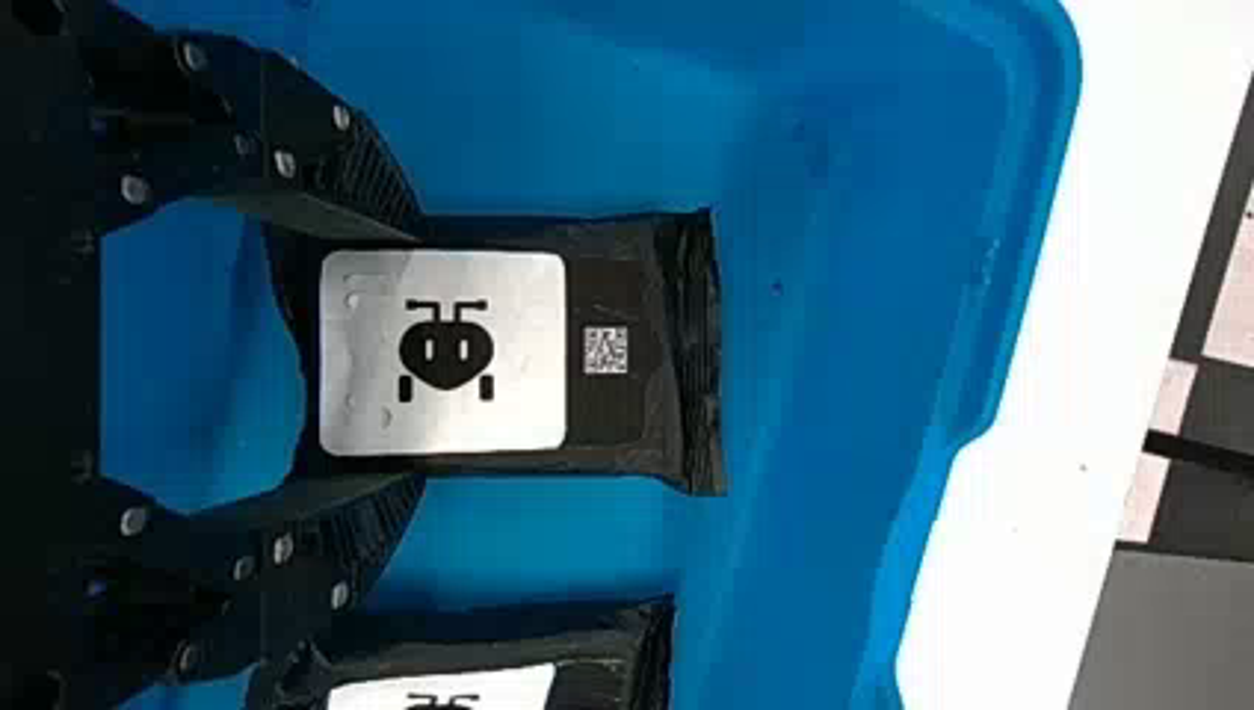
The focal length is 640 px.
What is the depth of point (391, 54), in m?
0.189
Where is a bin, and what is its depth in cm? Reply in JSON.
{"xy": [856, 119], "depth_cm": 21.7}
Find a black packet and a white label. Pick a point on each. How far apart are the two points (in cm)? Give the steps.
Black packet: pixel (637, 258), depth ≈ 19.2 cm
White label: pixel (442, 318), depth ≈ 17.6 cm
Offset across the image ≈ 5.7 cm
Depth offset = 19.2 − 17.6 = 1.6 cm
Total distance = √(offset across the image² + depth offset²) = √(5.7² + 1.6²) = 5.9 cm
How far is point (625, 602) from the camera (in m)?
0.235
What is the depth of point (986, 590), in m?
0.291
